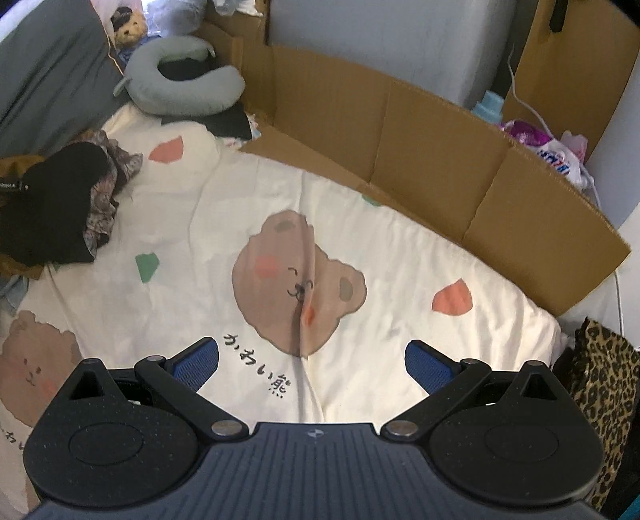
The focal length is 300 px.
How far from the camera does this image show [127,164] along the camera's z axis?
455mm

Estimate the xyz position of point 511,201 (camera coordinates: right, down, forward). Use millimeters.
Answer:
(293, -107, 376)

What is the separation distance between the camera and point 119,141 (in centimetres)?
50.6

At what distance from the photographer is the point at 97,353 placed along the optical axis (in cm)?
31.8

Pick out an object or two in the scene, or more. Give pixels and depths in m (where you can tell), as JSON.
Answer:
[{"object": "cream bear-print bedsheet", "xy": [400, 256], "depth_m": 0.460}, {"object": "black garment", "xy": [52, 208]}, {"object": "grey U-shaped neck pillow", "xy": [180, 80], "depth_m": 0.524}, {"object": "brown cardboard wall", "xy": [440, 160], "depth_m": 0.440}]

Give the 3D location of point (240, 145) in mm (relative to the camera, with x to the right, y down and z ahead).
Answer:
(-182, -290, 623)

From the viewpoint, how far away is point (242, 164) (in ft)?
1.811

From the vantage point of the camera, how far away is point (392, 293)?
0.420 meters

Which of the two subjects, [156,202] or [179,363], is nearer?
[179,363]

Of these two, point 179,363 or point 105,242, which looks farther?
point 105,242

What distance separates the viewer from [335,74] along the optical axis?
1.584 feet

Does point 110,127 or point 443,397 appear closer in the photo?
point 443,397

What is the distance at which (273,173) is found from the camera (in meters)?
0.546

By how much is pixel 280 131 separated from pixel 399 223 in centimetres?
40.8

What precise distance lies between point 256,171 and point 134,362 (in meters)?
0.404

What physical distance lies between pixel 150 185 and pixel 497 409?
59.9 centimetres

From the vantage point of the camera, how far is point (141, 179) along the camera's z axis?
1.593 ft

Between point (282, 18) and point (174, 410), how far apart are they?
749 millimetres
